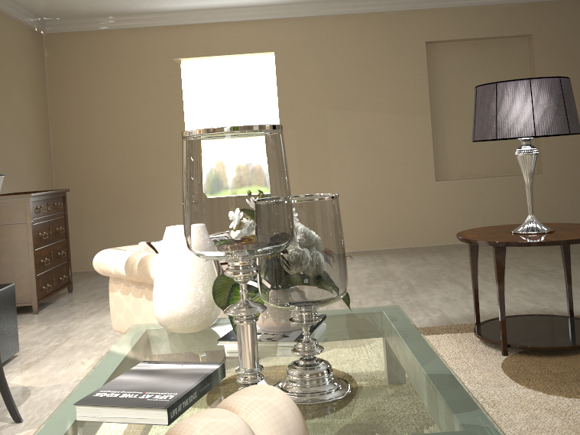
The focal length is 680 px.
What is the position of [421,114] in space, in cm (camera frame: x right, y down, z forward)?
(125, -98, 638)

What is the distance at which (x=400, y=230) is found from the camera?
21.2 ft

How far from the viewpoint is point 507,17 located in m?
6.31

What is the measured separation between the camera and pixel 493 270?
5.01 m

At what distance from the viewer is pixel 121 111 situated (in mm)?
6332

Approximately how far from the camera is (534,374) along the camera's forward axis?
8.82ft

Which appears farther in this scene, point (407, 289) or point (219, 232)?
point (407, 289)

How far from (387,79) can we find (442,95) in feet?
1.92

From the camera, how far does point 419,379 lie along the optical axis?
5664 millimetres

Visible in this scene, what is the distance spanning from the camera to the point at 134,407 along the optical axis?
166 cm

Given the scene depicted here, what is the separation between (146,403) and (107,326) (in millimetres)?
2557

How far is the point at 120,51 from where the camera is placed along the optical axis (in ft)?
20.6

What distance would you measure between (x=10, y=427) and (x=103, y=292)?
2.72 meters

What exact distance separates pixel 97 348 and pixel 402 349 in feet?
9.29

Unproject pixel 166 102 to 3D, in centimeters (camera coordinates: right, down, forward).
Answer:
(-116, -108, 633)

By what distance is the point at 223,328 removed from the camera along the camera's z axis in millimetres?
6774

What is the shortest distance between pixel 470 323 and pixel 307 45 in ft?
11.9

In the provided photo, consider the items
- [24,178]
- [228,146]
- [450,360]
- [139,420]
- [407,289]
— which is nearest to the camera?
[228,146]

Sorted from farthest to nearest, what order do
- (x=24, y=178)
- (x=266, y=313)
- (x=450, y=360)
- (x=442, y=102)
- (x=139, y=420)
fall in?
1. (x=442, y=102)
2. (x=24, y=178)
3. (x=450, y=360)
4. (x=266, y=313)
5. (x=139, y=420)

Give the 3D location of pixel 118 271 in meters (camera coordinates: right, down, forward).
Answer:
(-0.77, 0.24, 3.06)

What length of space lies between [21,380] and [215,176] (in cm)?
219

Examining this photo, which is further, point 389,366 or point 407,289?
point 389,366

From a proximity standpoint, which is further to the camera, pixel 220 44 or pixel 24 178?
pixel 220 44
